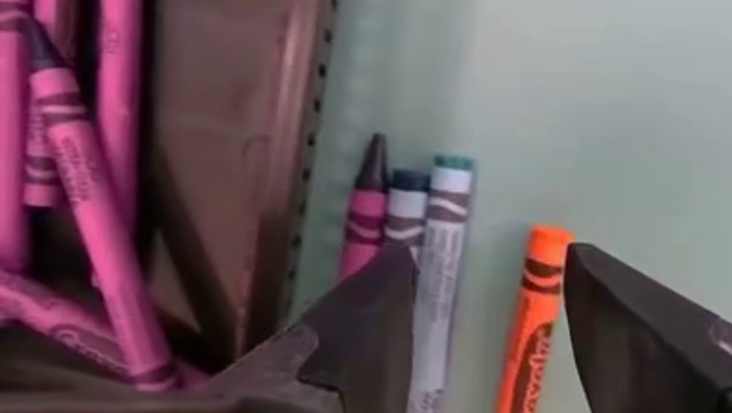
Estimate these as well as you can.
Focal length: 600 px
How far would I have to move to get from the orange crayon at pixel x=519, y=364 to the blue-teal crayon at pixel x=432, y=292 in a straight line, in millimetres? Answer: Around 24 mm.
Please report the distance between the lens and point x=0, y=144. Give it in millimetres. Answer: About 140 mm from the camera.
Report the point-to-point distance between the purple crayon at pixel x=367, y=209 and point x=404, y=347. Give it in millimetres. Answer: Best guess: 41 mm.
What's the distance to the purple crayon at pixel x=367, y=209 from the camera position, in millimetres? Answer: 129 mm or so.
How far is point x=552, y=227 from where the picture was taken, in millimetres? Answer: That's 127 mm.
Range to the orange crayon at pixel x=519, y=364, in millimetres? Answer: 127 mm, roughly.
